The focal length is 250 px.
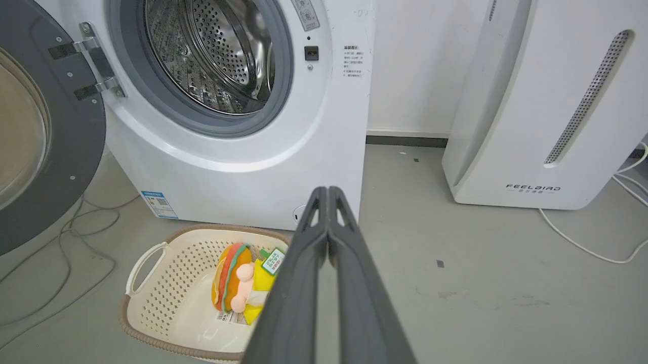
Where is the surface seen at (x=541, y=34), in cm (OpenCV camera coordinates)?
(40.8, -27.0, 44.3)

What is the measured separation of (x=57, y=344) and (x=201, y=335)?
1.096 feet

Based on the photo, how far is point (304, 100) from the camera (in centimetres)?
45.6

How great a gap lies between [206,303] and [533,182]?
2.922 ft

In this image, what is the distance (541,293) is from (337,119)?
61.9 cm

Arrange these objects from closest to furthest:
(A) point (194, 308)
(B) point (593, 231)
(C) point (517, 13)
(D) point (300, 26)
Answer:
(D) point (300, 26) → (C) point (517, 13) → (A) point (194, 308) → (B) point (593, 231)

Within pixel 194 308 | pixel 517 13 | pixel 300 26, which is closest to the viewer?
pixel 300 26

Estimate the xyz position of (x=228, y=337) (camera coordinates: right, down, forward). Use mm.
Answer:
(-194, 330, 510)

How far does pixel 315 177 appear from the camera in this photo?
54.8 centimetres

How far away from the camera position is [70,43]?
408mm

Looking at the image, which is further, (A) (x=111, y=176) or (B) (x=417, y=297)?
(A) (x=111, y=176)

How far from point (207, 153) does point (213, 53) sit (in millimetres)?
401

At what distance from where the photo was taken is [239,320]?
20.97 inches

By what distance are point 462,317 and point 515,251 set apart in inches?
10.20

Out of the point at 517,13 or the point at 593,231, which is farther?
the point at 593,231

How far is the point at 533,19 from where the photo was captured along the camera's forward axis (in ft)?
1.420

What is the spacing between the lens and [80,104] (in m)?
0.438

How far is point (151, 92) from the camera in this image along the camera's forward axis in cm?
49.5

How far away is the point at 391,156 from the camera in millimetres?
995

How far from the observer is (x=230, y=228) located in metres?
0.555

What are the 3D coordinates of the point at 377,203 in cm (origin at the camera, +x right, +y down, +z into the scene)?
(17.9, 8.0, 80.2)

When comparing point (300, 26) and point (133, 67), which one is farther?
point (133, 67)

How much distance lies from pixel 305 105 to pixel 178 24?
0.546 m
